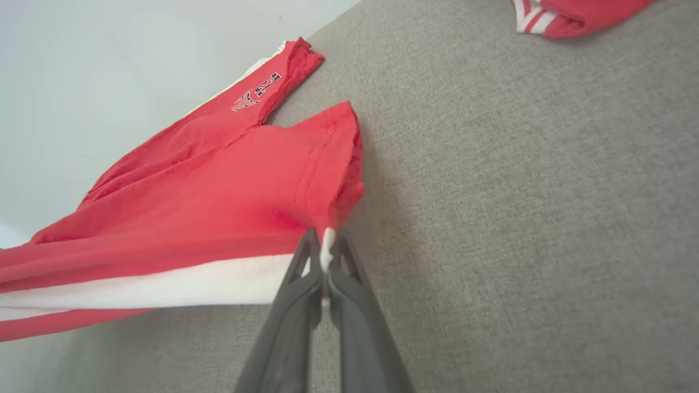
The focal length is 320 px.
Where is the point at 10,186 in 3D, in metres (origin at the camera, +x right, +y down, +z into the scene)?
(-0.908, -0.030, 0.772)

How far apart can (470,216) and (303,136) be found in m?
0.127

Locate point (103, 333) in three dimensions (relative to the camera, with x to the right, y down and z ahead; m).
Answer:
(-0.213, 0.118, 0.245)

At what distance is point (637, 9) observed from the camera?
0.532ft

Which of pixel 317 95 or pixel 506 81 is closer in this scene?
pixel 506 81

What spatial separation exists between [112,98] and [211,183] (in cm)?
56.3

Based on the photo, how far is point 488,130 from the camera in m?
0.168

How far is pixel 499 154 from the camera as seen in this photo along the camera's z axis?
0.520 ft

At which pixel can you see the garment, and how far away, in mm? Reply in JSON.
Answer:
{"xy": [209, 184], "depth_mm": 233}

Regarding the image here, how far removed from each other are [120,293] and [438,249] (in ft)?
0.619

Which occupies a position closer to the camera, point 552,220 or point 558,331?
point 558,331

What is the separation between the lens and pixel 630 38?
0.522 ft

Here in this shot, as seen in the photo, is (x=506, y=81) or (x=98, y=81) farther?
(x=98, y=81)

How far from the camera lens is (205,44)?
555mm

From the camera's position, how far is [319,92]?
271mm

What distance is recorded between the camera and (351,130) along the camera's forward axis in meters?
0.205

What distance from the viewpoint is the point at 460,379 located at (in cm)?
11.8

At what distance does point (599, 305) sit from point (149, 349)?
0.869ft
